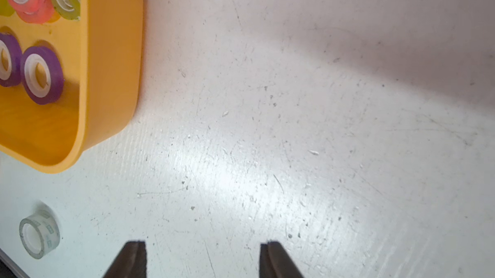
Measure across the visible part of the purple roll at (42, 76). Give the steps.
Physical size ~ 5.2 cm
Edges: (40, 46), (45, 103)
Apparent size = sqrt((45 - 40)**2 + (103 - 46)**2) = 57 px
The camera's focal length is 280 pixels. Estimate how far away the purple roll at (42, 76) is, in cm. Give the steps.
Depth = focal length * physical size / apparent size = 280 * 5.2 / 57 = 25.5 cm
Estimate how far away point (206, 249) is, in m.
0.221
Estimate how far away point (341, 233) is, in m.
0.171
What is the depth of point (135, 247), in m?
0.088
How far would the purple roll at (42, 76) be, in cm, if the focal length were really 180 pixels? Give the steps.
Depth = focal length * physical size / apparent size = 180 * 5.2 / 57 = 16.4 cm
